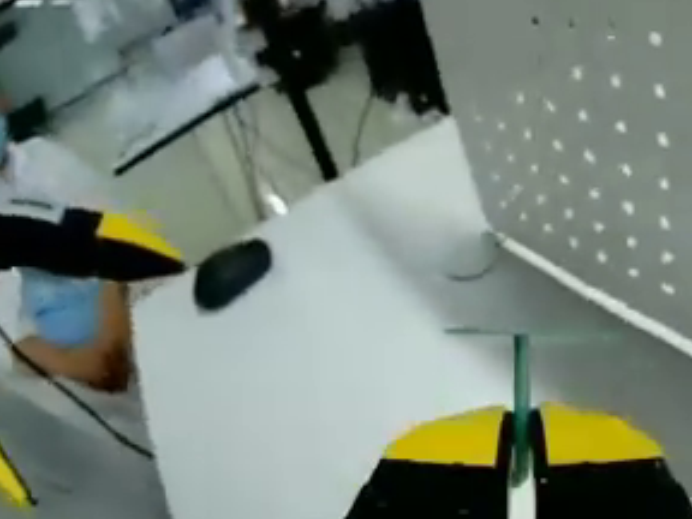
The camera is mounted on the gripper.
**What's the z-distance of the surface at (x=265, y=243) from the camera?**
approximately 52.9 cm

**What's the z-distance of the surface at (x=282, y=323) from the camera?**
approximately 45.8 cm

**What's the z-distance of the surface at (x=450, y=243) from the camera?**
approximately 44.8 cm

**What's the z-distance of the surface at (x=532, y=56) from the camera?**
approximately 24.6 cm

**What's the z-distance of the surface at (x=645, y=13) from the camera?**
approximately 16.2 cm

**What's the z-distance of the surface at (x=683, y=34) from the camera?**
approximately 15.1 cm

